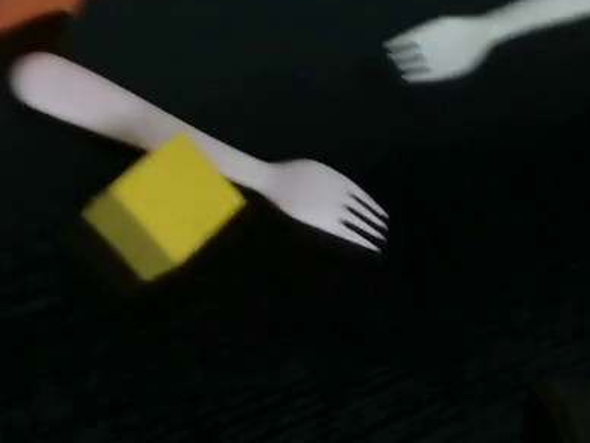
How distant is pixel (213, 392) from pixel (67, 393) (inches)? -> 2.1 inches
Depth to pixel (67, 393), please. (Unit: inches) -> 12.5 inches
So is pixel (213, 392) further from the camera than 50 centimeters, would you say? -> nope
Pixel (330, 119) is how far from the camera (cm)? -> 39.4 centimeters
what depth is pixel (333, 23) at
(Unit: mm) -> 409 millimeters
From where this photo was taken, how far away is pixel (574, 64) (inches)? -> 18.2 inches
